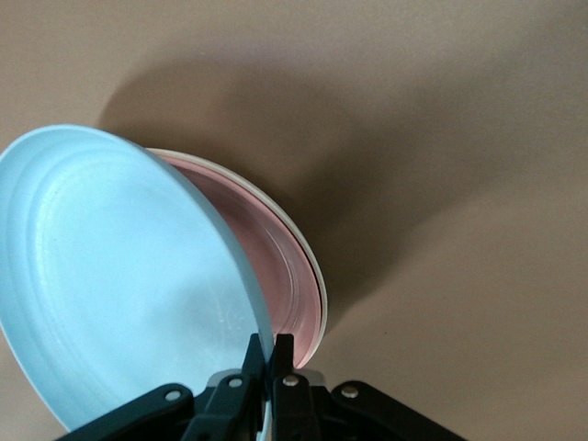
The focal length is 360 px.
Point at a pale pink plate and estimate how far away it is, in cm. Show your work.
Position in the image: (277, 261)
Edges: (204, 159), (322, 336)
Apparent span = √((322 - 204)² + (336 - 159)²) = 213 px
Physical span ≈ 12.9 cm
Distance = focal length · physical span / apparent span = 360 · 12.9 / 213 = 21.8 cm
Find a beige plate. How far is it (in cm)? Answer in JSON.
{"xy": [277, 213], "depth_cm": 19.5}
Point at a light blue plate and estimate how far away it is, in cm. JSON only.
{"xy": [120, 276], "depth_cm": 19.8}
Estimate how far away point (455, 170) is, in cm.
18.5
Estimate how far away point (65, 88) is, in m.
0.214
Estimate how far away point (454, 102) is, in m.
0.170
